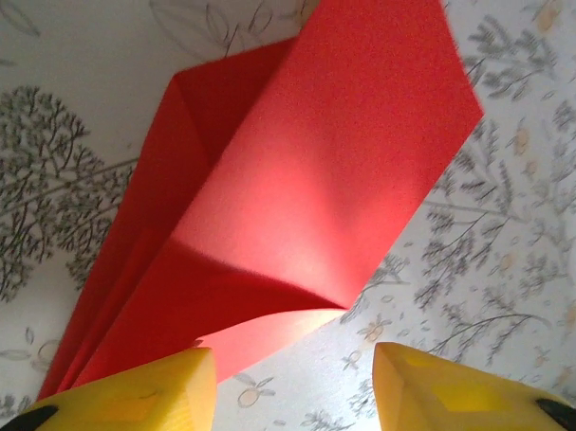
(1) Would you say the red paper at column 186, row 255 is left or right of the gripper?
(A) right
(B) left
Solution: B
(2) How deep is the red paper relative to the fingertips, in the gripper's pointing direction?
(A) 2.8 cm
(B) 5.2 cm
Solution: A
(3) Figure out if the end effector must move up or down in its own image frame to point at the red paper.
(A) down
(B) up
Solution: B
